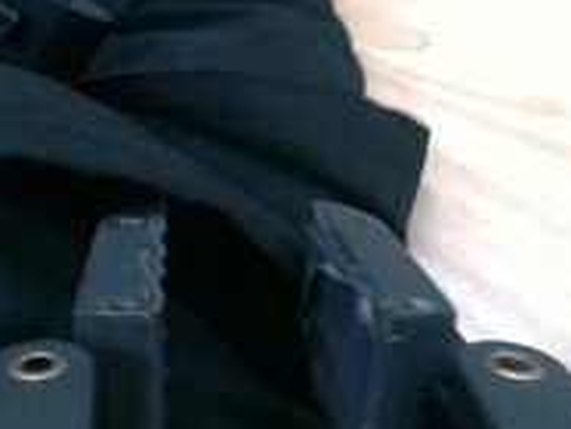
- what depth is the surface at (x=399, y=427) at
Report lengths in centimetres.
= 8.0
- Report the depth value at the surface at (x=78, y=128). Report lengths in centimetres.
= 11.7
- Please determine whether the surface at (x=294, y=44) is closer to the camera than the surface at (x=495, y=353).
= No
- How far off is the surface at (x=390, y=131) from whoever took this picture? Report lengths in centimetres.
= 19.2
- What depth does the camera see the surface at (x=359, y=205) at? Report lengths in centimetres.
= 17.8
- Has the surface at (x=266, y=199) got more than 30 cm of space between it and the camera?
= No
